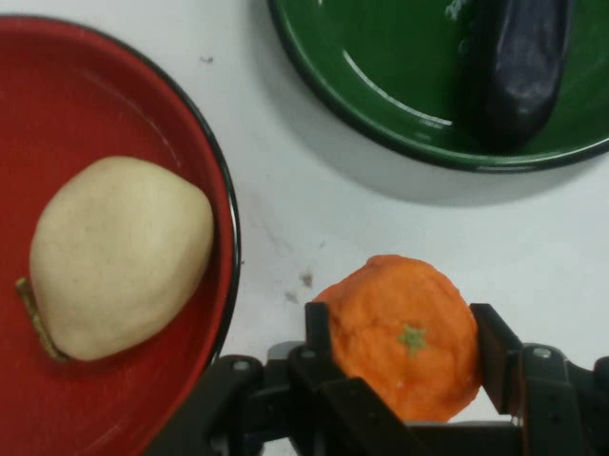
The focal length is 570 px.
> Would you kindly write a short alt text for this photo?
A robot gripper is positioned around an orange item, with a red dish and a green dish nearby.
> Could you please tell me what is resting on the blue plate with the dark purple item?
The plate holding the dark purple item is actually green, and the item looks like an eggplant.
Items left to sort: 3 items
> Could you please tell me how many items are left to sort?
3 items
> distance from camera to the pale fruit @ (x=119, y=257)? No need to be exact.
9 in from the camera.
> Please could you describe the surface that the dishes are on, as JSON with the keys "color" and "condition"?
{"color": "white", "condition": "a few small dark marks"}
